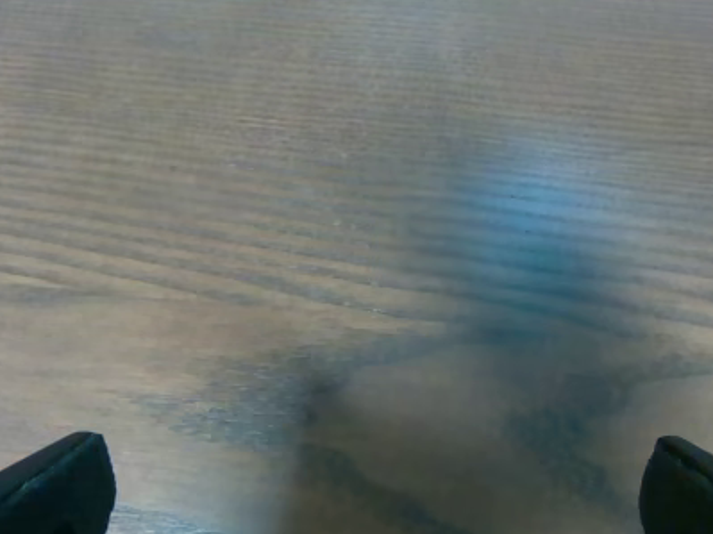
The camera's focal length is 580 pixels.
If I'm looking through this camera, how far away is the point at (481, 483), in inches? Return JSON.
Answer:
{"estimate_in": 7.0}
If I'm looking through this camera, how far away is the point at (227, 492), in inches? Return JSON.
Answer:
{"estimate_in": 7.1}
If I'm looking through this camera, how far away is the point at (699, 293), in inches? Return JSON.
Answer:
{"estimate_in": 7.8}
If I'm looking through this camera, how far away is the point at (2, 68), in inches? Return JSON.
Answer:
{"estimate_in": 10.1}
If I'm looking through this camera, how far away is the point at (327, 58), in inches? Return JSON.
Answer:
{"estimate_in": 9.9}
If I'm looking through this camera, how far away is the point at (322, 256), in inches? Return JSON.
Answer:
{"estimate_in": 8.3}
